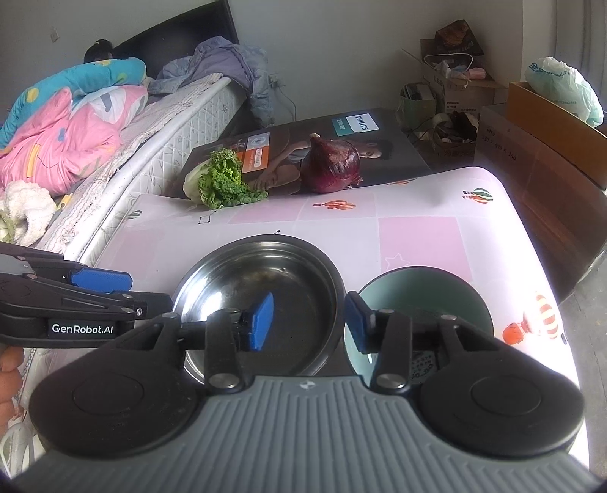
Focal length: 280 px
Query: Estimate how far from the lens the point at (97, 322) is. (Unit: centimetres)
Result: 11.7
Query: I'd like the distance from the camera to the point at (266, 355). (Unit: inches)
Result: 9.6
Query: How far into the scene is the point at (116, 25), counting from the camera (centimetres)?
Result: 120.0
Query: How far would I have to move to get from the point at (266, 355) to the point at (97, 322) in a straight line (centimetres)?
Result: 16.0
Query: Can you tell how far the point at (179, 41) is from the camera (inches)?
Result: 51.5
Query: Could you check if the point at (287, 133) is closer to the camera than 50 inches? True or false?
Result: True.
